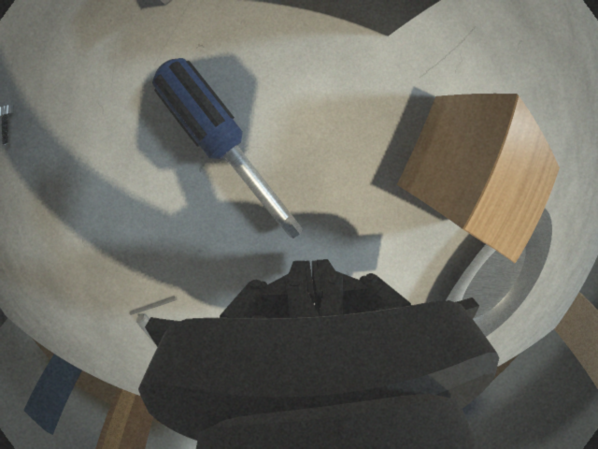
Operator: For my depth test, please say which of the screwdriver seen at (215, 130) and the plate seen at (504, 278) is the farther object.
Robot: Looks like the plate.
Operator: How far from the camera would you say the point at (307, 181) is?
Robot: About 10.2 cm from the camera.
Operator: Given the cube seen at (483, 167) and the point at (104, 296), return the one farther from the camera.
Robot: The point at (104, 296) lies farther out.
